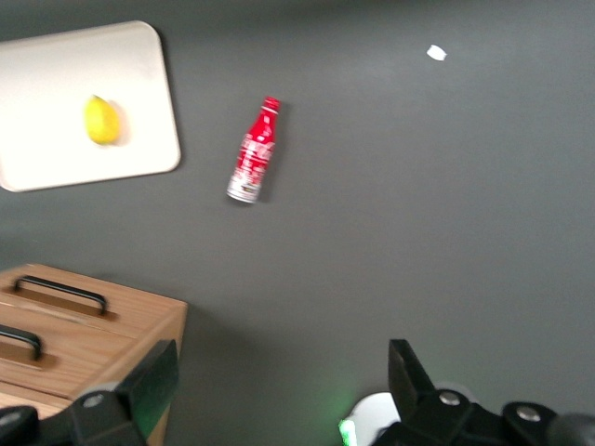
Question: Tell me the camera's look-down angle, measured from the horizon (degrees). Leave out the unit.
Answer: 80

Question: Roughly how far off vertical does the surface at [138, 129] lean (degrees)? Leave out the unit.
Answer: 89

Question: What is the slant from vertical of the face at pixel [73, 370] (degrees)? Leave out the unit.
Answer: 3

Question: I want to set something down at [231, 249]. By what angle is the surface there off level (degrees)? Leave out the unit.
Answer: 0

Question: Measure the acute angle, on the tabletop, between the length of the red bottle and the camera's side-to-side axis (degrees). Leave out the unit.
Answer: 70

